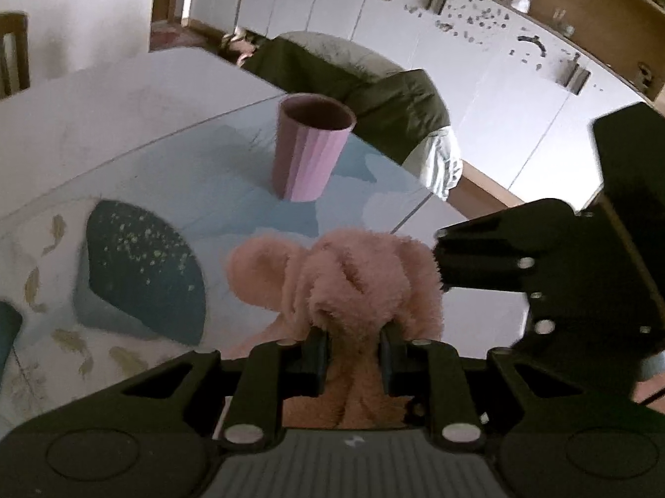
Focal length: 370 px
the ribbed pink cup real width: 68 millimeters
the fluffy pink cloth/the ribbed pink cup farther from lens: the ribbed pink cup
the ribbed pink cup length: 121 millimeters
